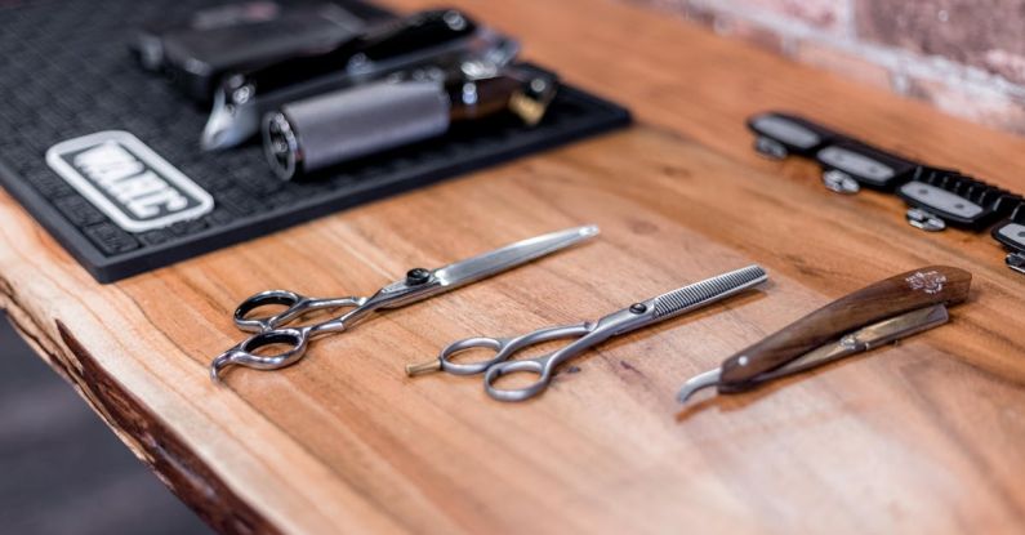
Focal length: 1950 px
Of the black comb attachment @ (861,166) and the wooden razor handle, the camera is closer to the wooden razor handle.
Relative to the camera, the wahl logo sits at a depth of 945 mm.
